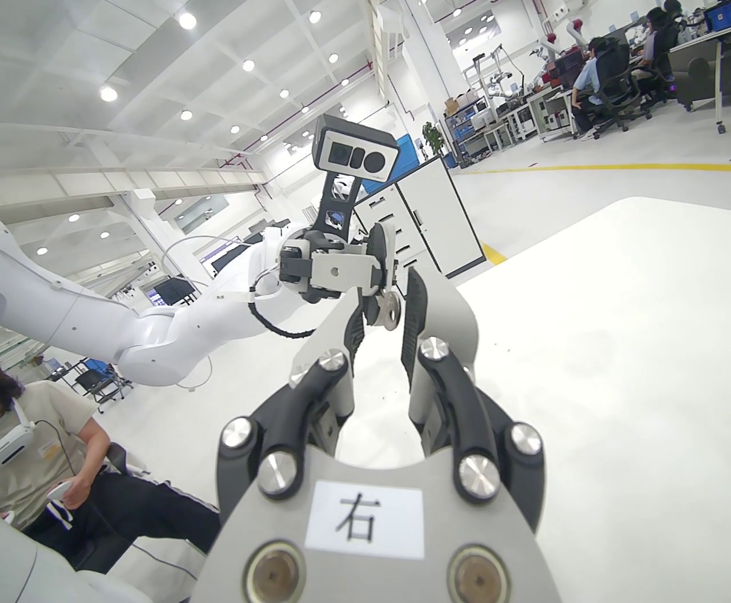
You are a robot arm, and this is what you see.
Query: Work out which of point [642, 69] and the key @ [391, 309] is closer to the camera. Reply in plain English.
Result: Of the two, point [642, 69] and the key @ [391, 309], the one nearest the camera is the key @ [391, 309].
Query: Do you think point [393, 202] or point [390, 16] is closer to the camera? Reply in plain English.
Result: Between point [393, 202] and point [390, 16], the one that comes first in depth is point [393, 202].
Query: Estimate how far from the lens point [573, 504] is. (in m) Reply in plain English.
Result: The distance between the lens and point [573, 504] is 0.178 metres.
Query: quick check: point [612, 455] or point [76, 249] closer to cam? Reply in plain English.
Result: In the depth comparison of point [612, 455] and point [76, 249], the closer one is point [612, 455].
